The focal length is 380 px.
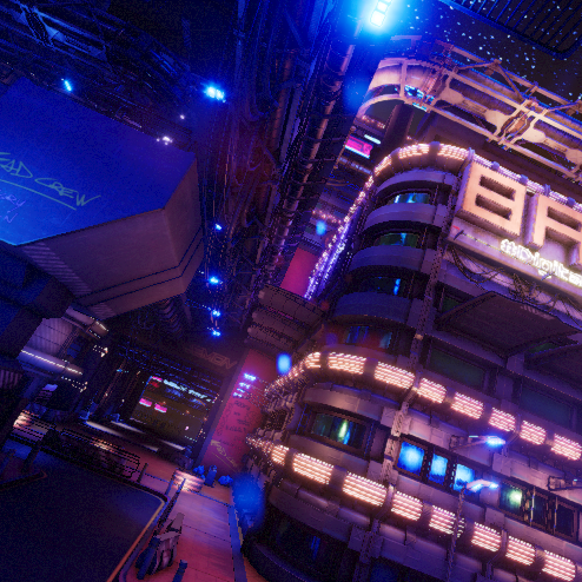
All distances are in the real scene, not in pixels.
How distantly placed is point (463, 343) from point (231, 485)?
26.6m

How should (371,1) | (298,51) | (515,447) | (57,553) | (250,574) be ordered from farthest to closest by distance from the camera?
(515,447) > (250,574) > (371,1) > (57,553) > (298,51)

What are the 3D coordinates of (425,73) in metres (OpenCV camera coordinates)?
(7.24, -11.64, 19.73)

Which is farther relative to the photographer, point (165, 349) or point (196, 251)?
point (165, 349)

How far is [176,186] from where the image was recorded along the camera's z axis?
1464 cm

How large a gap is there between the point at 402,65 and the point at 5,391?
80.0 feet

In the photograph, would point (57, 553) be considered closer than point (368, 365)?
Yes

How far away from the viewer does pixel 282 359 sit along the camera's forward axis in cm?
3819

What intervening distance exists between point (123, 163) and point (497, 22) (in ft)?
42.3

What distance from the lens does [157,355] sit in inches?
1712

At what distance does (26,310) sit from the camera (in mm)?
15733

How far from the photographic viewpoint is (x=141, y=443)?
41064 millimetres

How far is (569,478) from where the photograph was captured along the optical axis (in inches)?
620

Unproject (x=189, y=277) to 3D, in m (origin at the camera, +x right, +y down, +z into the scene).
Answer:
(-6.13, -0.85, 23.09)

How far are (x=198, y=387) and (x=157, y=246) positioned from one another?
3119 cm

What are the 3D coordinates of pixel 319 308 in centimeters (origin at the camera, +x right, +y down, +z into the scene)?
(176, 100, 2249)

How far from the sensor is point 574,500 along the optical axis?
16.6 meters

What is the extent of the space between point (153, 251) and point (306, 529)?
1352cm

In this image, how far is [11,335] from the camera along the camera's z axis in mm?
15457

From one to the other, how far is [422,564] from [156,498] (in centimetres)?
1442

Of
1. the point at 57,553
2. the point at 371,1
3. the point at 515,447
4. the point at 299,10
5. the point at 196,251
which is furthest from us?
the point at 196,251

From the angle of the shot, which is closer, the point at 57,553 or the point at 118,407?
the point at 57,553

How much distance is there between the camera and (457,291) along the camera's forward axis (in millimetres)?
19269
